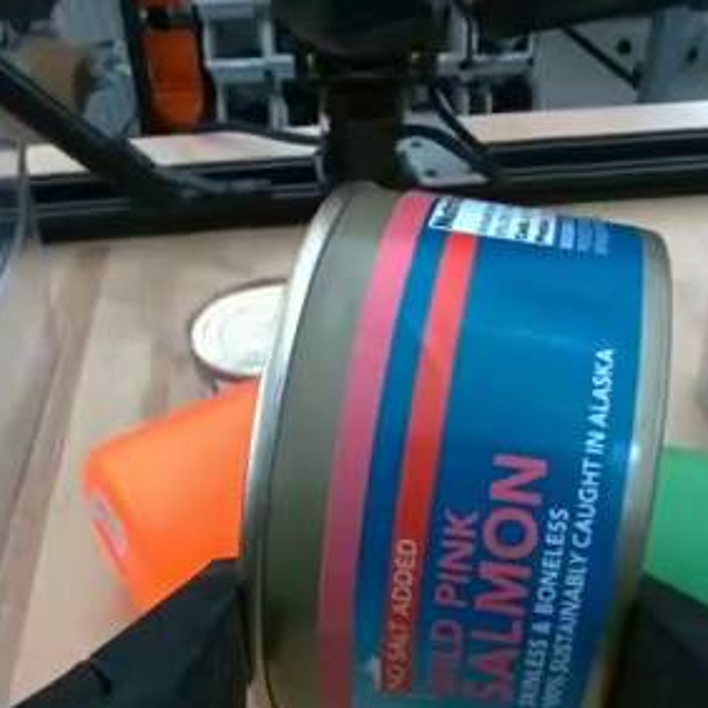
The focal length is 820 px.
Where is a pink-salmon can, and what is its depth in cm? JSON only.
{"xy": [458, 463], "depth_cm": 8.5}
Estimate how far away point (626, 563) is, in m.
0.09
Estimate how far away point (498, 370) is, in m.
0.09
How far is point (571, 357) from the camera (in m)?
0.09
